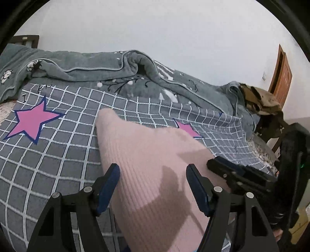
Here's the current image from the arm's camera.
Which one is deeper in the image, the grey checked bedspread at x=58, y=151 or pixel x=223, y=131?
Pixel x=223, y=131
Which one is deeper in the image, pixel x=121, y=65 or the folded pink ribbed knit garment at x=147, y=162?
Pixel x=121, y=65
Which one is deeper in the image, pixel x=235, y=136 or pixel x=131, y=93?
Pixel x=235, y=136
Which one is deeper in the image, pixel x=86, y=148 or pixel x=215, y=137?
Pixel x=215, y=137
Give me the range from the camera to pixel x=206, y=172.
15.7 cm
